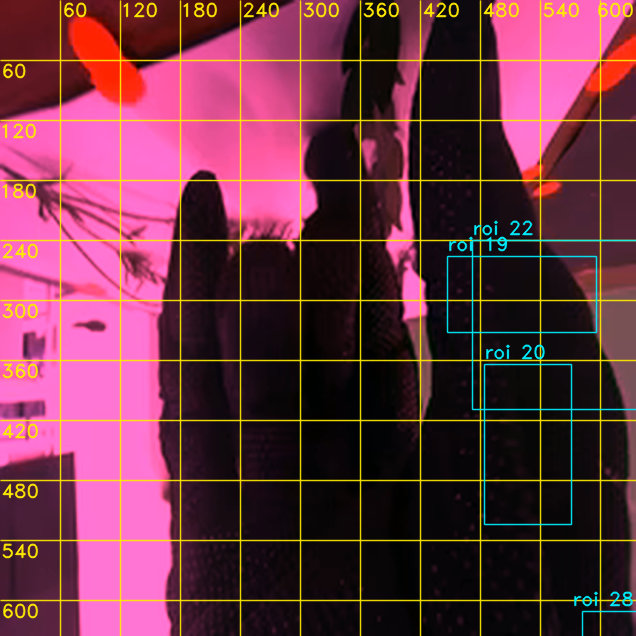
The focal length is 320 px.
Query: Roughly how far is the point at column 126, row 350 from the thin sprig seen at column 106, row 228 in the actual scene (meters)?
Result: 2.96 metres
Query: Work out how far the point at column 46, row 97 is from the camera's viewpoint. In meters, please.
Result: 0.10 metres
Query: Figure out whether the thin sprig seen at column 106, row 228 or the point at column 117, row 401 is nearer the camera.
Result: the thin sprig seen at column 106, row 228
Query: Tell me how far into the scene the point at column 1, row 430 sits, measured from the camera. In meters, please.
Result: 2.90 metres
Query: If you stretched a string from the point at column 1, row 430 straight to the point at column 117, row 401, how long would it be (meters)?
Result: 1.23 metres
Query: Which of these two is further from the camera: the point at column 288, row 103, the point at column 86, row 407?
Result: the point at column 86, row 407
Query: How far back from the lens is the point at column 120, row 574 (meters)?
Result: 2.63 metres
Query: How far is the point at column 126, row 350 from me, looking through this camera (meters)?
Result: 2.69 metres
